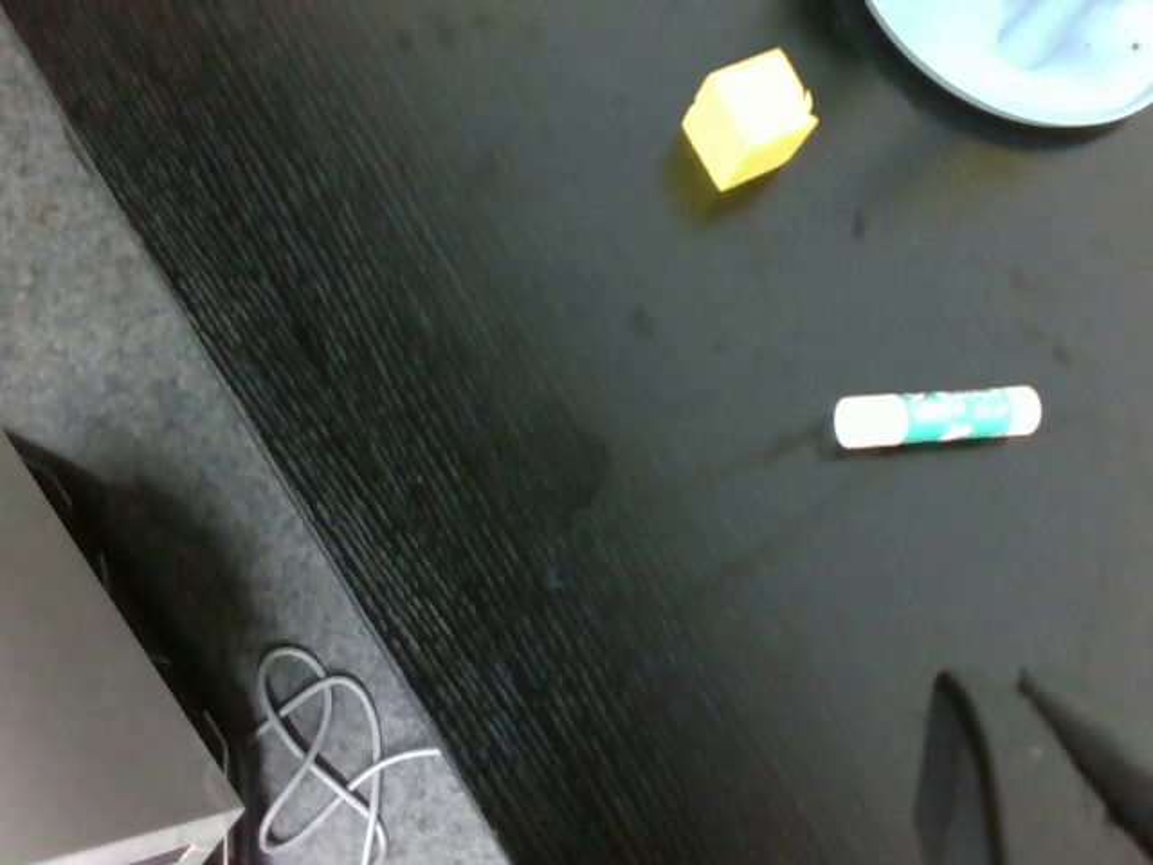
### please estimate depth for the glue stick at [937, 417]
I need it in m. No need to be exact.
0.45 meters

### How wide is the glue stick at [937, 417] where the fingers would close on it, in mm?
21 millimeters

